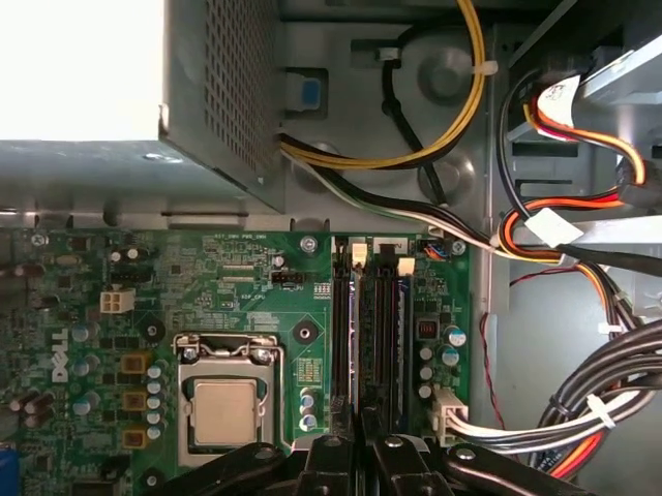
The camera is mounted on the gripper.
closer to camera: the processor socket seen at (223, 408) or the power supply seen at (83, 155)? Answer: the power supply
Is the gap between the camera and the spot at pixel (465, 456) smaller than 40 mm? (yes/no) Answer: no
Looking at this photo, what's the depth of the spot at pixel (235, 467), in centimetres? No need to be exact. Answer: about 9 cm
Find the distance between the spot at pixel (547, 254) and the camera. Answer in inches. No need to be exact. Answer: about 7 in
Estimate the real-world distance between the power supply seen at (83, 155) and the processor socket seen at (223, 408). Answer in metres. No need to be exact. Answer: about 0.16 m
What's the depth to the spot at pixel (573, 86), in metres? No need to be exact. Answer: about 0.14 m
